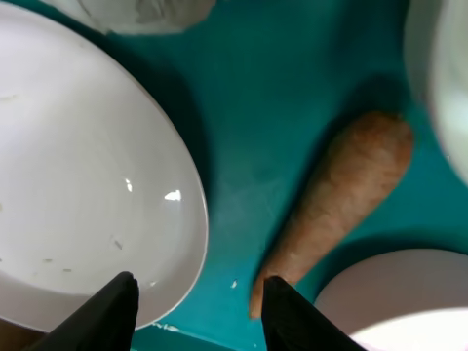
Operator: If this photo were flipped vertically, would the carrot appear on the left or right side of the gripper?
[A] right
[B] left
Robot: A
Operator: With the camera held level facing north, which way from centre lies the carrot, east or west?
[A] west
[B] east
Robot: B
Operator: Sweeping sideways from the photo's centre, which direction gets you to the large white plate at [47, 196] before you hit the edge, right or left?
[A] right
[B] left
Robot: B
